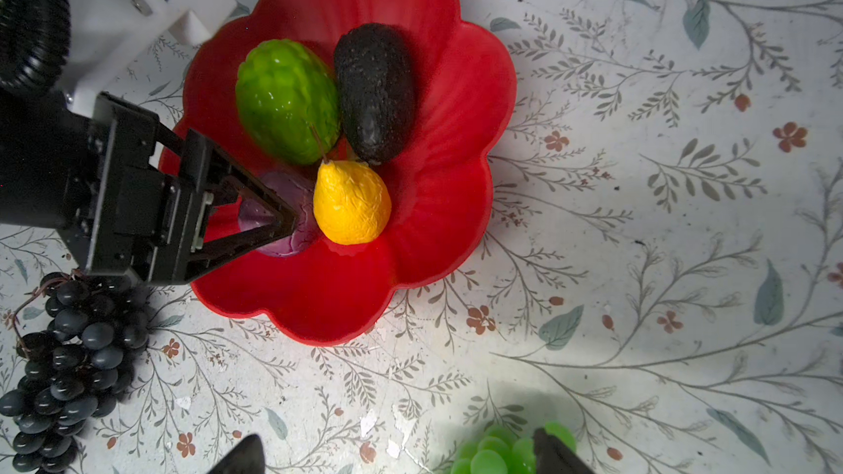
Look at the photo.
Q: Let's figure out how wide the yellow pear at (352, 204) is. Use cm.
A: 5.1 cm
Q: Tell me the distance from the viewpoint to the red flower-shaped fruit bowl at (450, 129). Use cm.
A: 23.6 cm
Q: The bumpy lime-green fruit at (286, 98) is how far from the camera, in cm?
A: 21.2 cm
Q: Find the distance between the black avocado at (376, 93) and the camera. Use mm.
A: 211 mm
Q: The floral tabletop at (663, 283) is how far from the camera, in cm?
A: 20.0 cm
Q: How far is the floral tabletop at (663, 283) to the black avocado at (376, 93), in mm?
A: 209 mm
